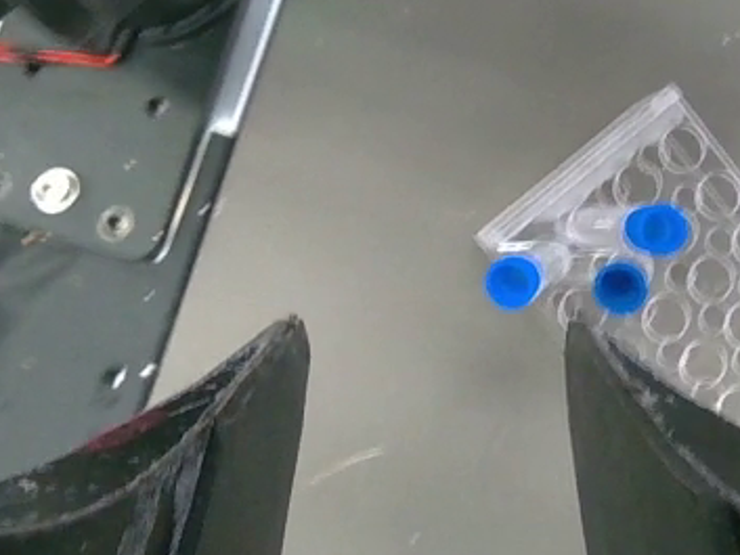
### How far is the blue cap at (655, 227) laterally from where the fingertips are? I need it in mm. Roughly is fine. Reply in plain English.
53 mm to the right.

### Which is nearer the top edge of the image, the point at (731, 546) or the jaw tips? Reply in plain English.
The jaw tips are closer to the top edge than the point at (731, 546).

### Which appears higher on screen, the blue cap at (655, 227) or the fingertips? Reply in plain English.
The blue cap at (655, 227) is higher in the photo.

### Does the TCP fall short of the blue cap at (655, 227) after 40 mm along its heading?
yes

